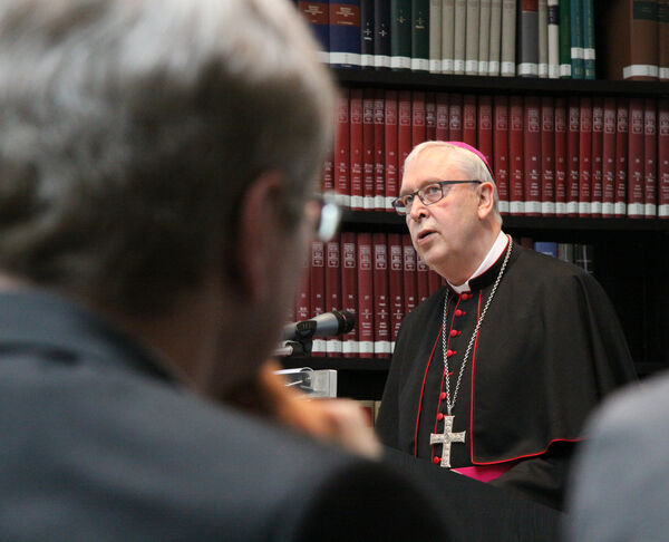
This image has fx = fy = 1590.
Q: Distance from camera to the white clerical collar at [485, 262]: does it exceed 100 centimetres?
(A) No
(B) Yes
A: B
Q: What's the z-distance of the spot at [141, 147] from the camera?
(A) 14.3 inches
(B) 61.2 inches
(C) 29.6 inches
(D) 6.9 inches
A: B
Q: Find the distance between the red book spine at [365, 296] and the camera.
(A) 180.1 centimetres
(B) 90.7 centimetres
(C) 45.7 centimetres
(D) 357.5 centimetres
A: D
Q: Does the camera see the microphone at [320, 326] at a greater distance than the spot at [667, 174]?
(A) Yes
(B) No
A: B
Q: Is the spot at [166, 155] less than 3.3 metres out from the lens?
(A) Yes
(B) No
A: A
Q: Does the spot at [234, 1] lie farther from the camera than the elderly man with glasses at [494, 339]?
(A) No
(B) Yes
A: A
